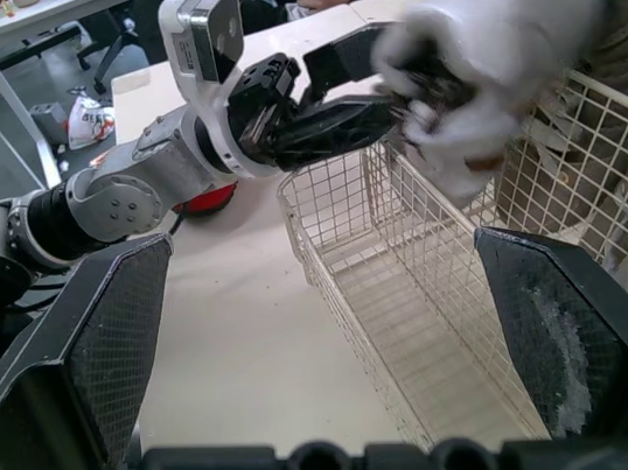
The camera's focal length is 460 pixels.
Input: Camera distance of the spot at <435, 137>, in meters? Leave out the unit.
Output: 0.203
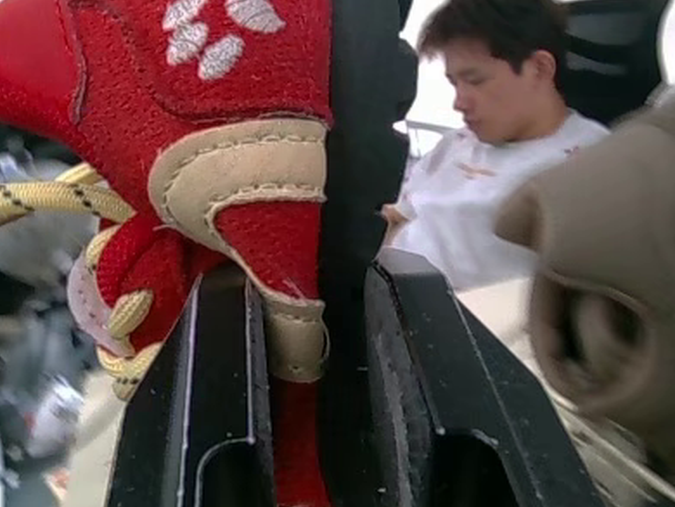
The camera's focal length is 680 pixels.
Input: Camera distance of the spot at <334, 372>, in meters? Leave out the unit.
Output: 0.091
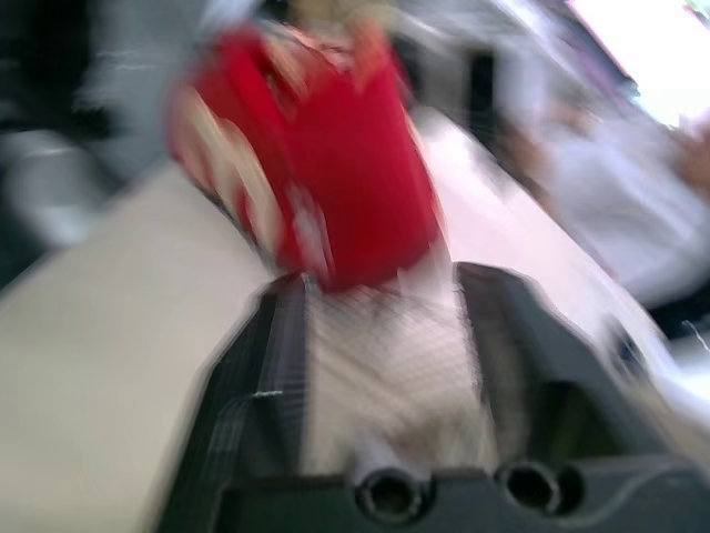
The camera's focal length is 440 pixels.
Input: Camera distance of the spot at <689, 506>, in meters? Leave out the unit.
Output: 0.050
